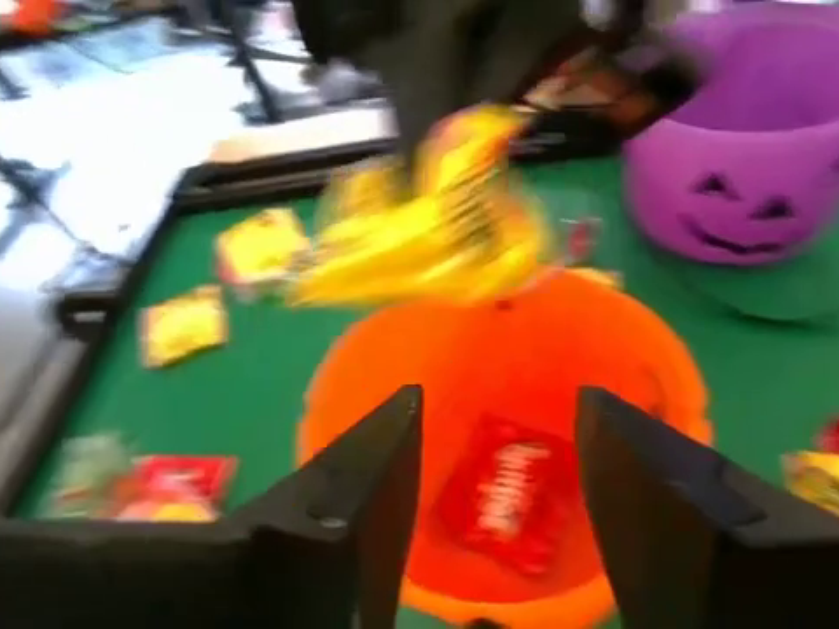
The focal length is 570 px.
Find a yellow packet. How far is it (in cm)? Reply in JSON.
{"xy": [182, 322], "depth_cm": 53.1}
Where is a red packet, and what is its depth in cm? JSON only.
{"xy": [507, 497], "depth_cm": 34.8}
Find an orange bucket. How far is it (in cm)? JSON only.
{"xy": [500, 359], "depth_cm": 35.0}
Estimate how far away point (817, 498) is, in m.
0.31
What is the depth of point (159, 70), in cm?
335.5
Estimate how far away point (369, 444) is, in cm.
8.0
